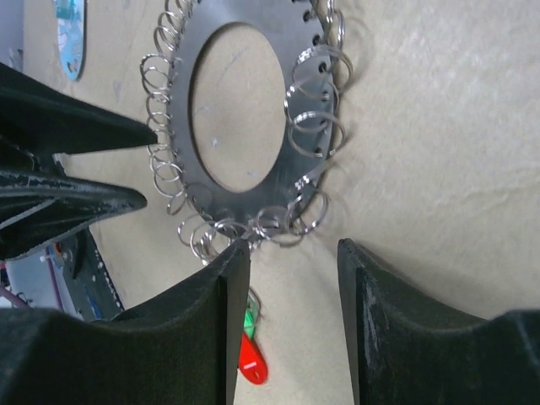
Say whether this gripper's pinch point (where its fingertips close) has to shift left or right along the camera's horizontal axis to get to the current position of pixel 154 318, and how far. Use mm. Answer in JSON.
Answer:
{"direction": "left", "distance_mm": 32}

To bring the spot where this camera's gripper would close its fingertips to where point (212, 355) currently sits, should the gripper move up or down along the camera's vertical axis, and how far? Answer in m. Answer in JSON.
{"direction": "down", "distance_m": 0.017}

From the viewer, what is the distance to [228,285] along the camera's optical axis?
100 millimetres

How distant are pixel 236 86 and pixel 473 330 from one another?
6.93 inches

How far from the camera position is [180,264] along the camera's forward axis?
0.265 metres

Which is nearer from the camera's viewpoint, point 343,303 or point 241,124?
point 343,303

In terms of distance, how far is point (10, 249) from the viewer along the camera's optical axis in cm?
18.5

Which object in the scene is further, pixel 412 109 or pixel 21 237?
pixel 21 237

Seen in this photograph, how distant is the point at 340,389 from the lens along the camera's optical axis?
0.161 meters

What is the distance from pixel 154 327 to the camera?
0.194 ft

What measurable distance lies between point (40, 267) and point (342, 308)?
611mm

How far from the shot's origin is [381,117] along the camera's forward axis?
0.132m

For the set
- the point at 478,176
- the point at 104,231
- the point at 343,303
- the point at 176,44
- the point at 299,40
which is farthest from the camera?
the point at 104,231

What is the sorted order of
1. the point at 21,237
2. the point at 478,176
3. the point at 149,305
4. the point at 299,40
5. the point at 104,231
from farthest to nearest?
the point at 104,231 > the point at 21,237 > the point at 299,40 > the point at 478,176 > the point at 149,305

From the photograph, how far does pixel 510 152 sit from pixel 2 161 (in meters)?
0.224

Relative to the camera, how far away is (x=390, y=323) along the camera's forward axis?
0.067 meters

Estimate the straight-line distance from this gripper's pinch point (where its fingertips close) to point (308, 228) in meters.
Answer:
0.019

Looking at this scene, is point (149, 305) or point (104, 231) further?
point (104, 231)

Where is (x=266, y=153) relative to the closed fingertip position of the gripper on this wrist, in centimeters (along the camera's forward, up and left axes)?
(3.4, 4.2, 1.2)

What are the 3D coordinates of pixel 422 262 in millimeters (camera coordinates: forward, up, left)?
(125, -21, -54)

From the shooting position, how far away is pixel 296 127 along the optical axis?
0.163 metres

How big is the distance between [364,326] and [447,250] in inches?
1.84

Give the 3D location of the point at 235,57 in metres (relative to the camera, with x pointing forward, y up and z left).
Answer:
(0.192, 0.075, 0.017)

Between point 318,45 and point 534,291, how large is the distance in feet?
0.383

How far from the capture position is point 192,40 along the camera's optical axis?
0.220 m

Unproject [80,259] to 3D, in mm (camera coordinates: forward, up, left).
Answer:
(433, -65, 216)
